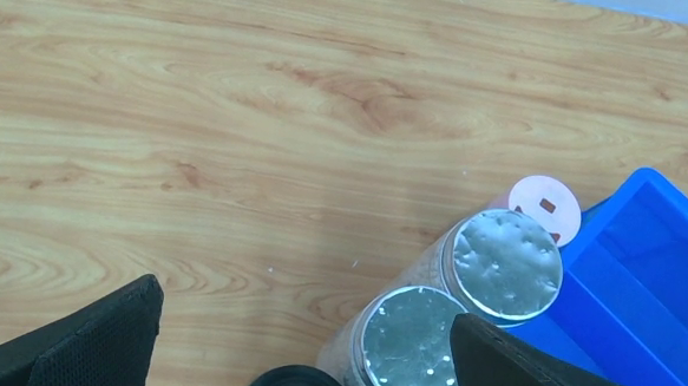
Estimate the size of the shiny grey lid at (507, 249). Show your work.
True size ≈ 5.5 cm
Endpoints: (507, 210), (507, 321)
Size in pixels = 321 − 210 = 111 px
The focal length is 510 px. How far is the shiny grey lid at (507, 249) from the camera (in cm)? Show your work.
Distance = focal length × true size ÷ size in pixels = 510 × 5.5 ÷ 111 = 25.3 cm
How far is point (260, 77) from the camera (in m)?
0.427
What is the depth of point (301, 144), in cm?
41.4
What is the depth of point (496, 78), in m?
0.455
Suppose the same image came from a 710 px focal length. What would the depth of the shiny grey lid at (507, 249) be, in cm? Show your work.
Distance = focal length × true size ÷ size in pixels = 710 × 5.5 ÷ 111 = 35.2 cm
